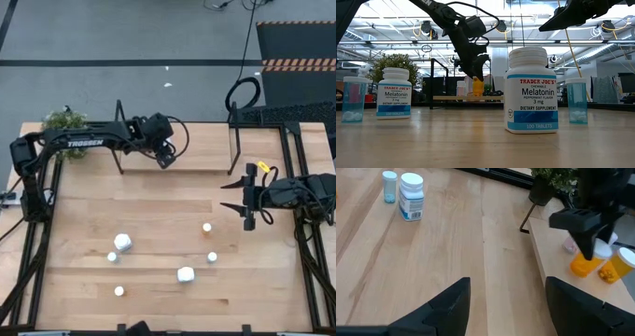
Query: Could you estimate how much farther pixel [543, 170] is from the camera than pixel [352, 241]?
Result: approx. 17.1 centimetres
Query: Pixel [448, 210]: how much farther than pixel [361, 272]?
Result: approx. 16.9 centimetres
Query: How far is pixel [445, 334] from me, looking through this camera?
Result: approx. 6.5 centimetres
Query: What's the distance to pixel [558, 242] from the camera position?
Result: approx. 44.6 centimetres
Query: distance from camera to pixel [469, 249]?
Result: approx. 41.2 centimetres
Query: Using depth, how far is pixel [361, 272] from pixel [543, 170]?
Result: approx. 46.2 centimetres
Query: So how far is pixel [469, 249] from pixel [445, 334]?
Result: approx. 34.8 centimetres
